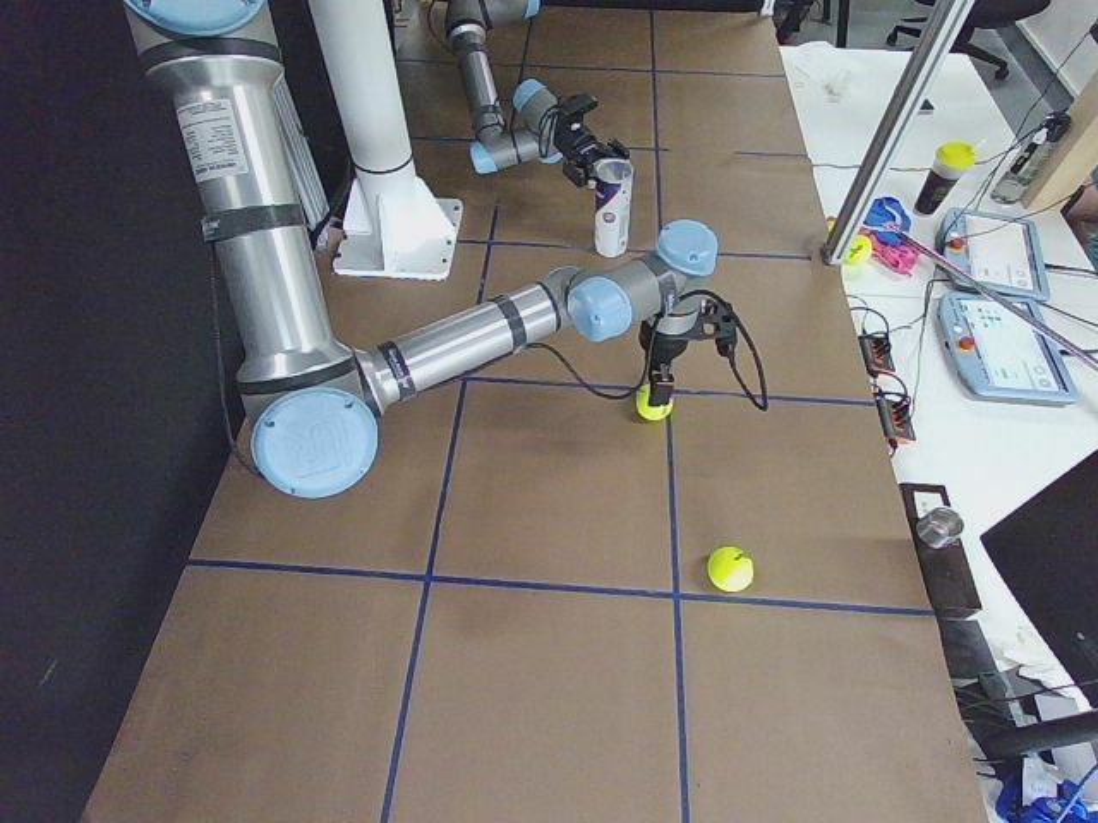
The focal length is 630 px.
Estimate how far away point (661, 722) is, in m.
0.90
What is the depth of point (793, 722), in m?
0.90
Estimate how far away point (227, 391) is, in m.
0.63
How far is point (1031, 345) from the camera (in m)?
1.41
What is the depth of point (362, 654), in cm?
95.5
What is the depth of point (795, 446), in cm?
116.4
